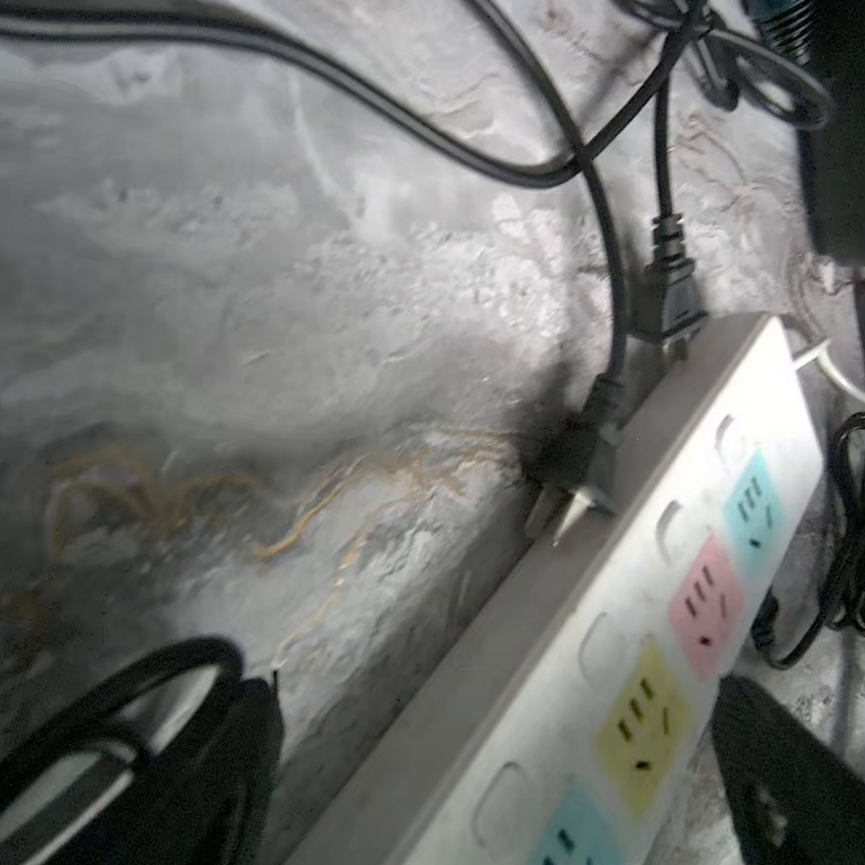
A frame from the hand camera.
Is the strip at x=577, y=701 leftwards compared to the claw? No.
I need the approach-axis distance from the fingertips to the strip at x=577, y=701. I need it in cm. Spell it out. Three centimetres.
